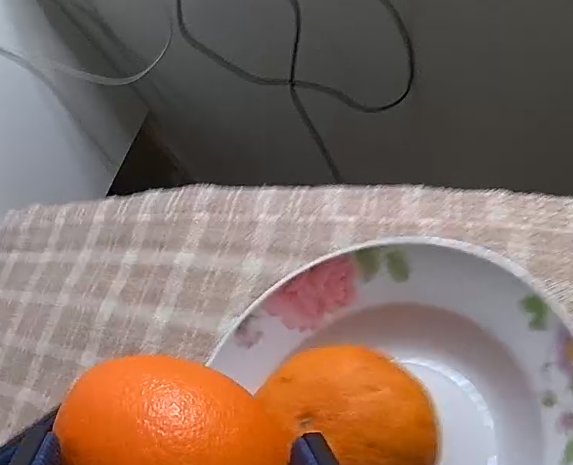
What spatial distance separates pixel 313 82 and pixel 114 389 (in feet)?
1.605

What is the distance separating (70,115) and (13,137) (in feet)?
0.306

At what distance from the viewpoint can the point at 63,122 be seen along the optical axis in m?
0.532

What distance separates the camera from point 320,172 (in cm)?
67.3

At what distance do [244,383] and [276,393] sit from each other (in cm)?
5.1

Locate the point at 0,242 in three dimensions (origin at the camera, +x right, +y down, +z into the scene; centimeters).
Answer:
(-27.4, 0.1, 40.2)

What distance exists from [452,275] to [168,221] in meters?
0.200

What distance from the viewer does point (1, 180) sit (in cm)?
45.3

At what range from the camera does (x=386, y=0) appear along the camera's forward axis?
43.9cm

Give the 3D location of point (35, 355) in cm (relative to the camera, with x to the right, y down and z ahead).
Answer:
(-18.1, 8.6, 30.0)

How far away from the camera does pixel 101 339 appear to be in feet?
0.934

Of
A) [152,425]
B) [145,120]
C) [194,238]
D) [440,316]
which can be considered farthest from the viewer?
[145,120]

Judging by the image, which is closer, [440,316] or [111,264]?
[440,316]

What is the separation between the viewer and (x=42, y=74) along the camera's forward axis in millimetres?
502

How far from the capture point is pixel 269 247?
28.0cm

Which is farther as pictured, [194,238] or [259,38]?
[259,38]

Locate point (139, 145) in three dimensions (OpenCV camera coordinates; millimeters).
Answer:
(-217, -138, 695)

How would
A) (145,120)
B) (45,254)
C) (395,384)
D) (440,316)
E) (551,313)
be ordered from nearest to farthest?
(395,384)
(551,313)
(440,316)
(45,254)
(145,120)

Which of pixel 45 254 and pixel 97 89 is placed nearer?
pixel 45 254

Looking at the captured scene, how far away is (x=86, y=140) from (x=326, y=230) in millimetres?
419

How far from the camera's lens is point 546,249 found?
0.218 meters

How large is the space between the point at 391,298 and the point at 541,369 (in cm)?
7.5

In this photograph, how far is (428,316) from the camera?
0.665 feet
